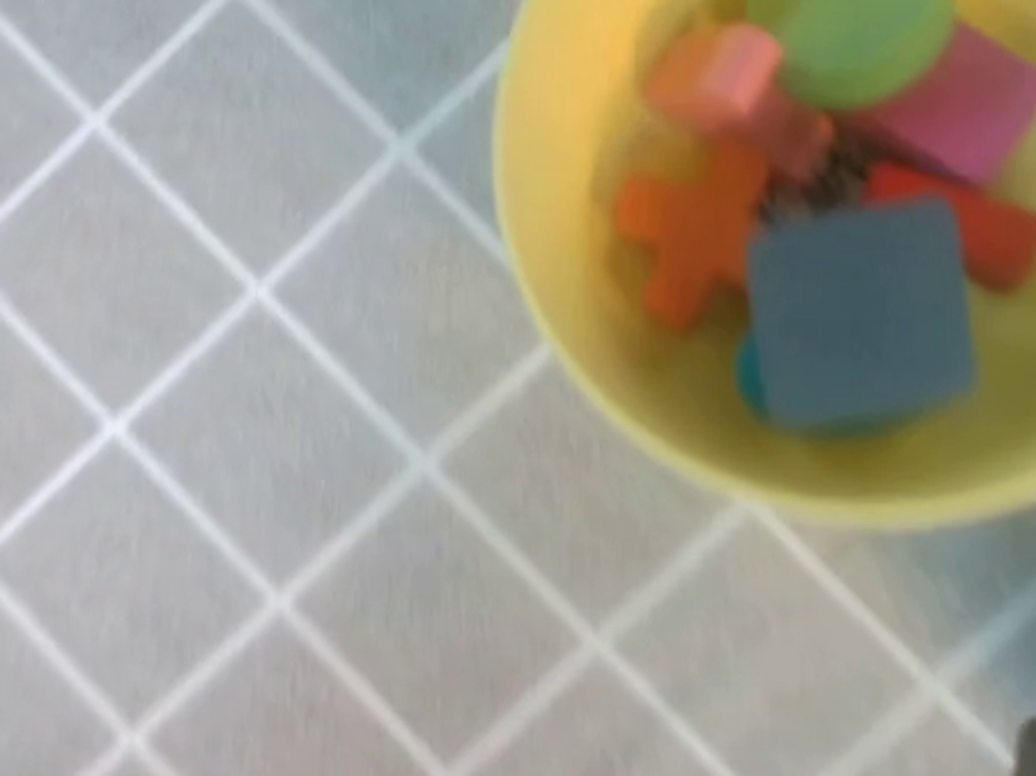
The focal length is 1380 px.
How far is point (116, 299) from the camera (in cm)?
27.4
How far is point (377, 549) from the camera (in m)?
0.265
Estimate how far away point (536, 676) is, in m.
0.259
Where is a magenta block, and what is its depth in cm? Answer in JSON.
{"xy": [961, 120], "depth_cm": 24.1}
